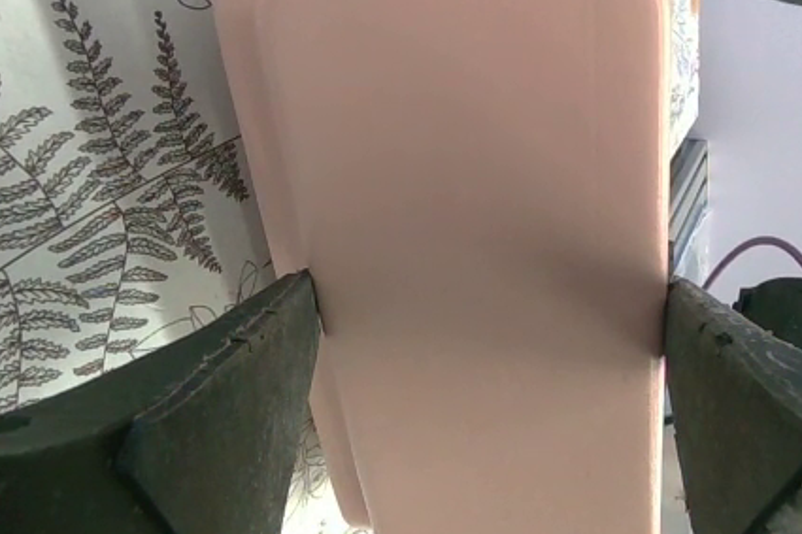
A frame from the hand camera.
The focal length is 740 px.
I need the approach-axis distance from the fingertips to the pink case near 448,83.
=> 1.2 cm
